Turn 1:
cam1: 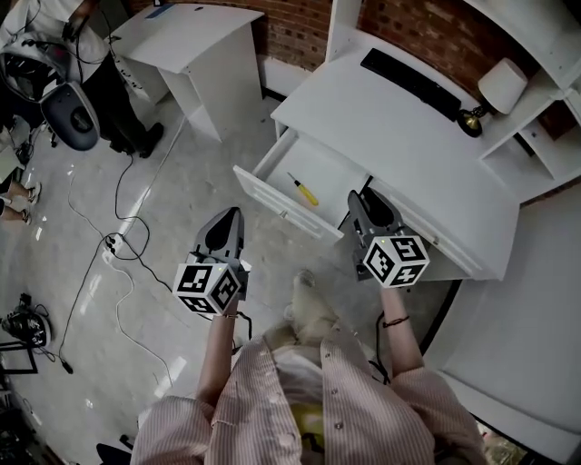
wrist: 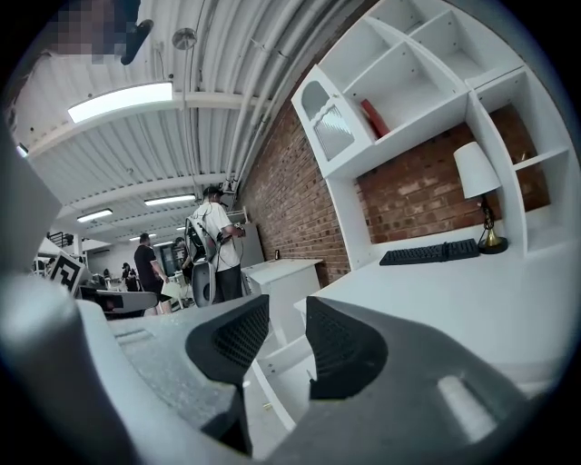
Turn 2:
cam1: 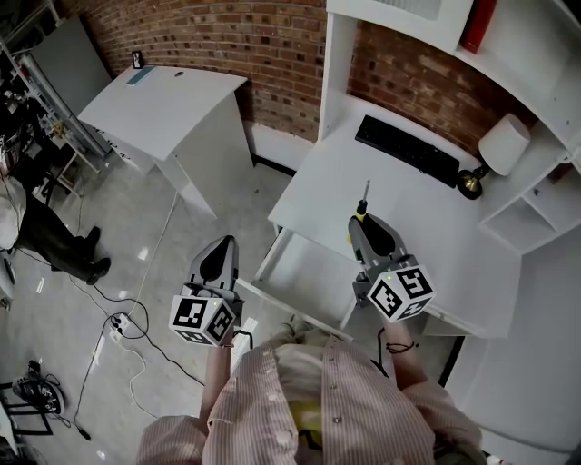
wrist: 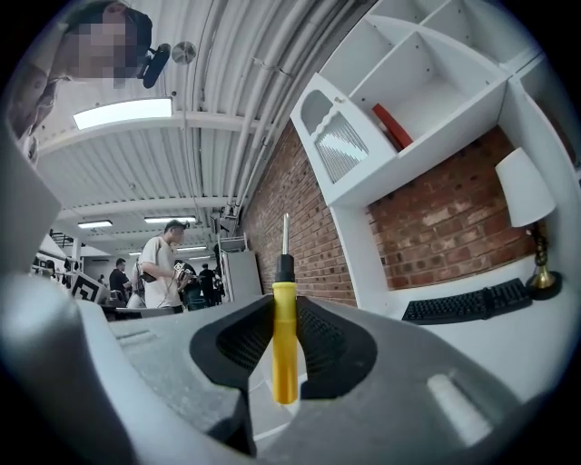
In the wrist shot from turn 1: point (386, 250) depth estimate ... 2 feet
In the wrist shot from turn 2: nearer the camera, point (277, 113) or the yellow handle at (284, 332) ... the yellow handle at (284, 332)
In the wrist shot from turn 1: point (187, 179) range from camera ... 8 feet
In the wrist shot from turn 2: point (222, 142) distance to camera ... 6 feet
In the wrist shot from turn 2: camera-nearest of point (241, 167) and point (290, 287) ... point (290, 287)
